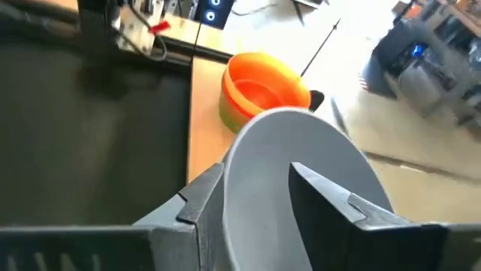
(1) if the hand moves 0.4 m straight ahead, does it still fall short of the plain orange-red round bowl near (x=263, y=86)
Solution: No.
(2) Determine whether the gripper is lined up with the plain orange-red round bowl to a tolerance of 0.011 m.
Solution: No.
